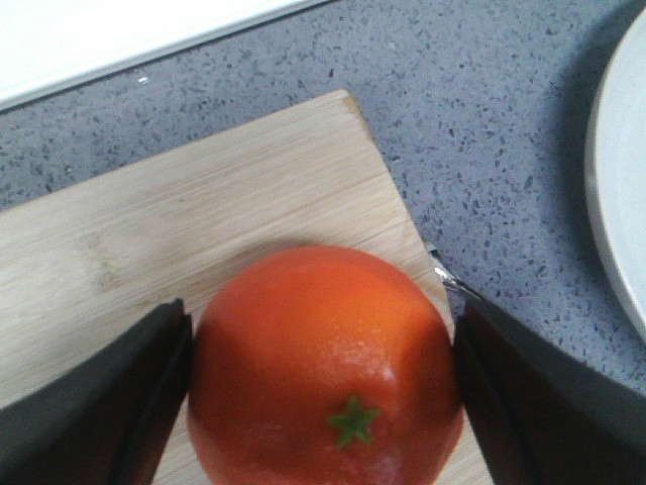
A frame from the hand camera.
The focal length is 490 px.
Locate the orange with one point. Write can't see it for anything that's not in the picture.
(x=323, y=355)

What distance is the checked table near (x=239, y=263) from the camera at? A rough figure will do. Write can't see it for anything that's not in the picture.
can't see it

